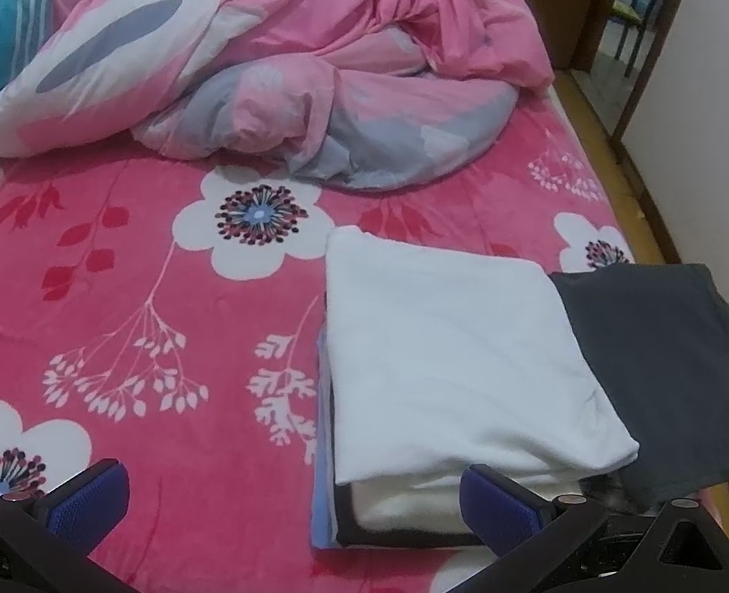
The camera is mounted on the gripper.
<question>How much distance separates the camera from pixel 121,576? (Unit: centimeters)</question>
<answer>41.7 centimeters.</answer>
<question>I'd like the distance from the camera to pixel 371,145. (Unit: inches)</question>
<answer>30.6 inches.</answer>
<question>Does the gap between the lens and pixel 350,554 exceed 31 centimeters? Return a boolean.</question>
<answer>True</answer>
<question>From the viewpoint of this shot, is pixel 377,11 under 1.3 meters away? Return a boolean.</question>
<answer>True</answer>
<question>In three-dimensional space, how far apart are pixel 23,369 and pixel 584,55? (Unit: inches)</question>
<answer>113.0 inches.</answer>
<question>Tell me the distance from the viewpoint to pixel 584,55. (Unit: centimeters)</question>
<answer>244.7 centimeters.</answer>
